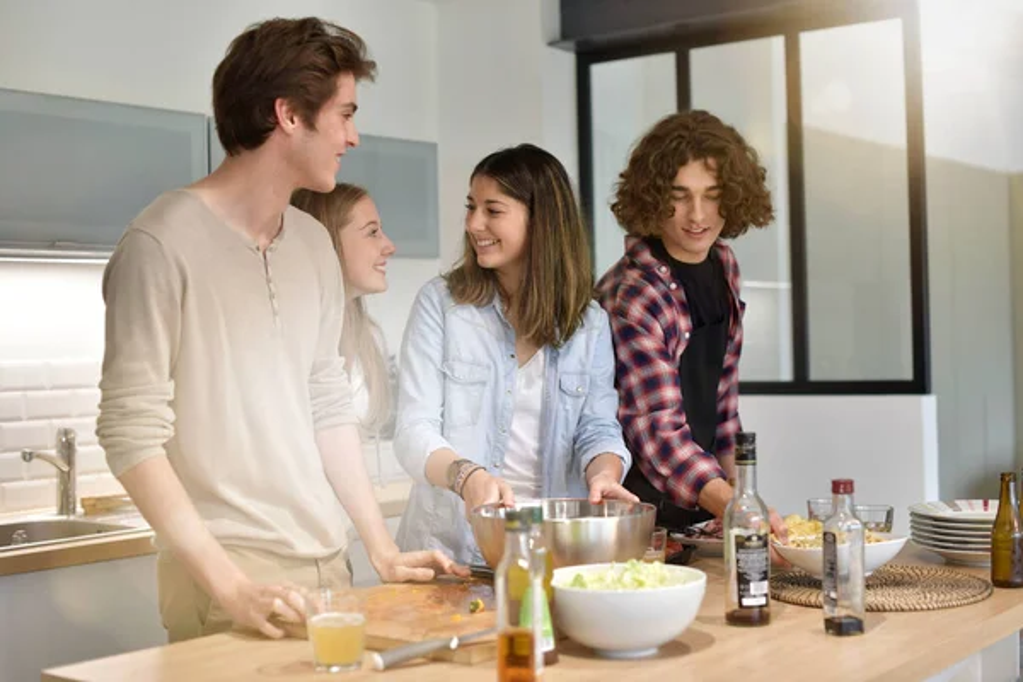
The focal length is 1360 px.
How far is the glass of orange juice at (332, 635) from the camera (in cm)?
171.3
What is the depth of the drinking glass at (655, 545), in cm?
214.8
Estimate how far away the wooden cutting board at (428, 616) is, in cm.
191.4
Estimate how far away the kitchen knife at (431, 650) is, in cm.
172.0
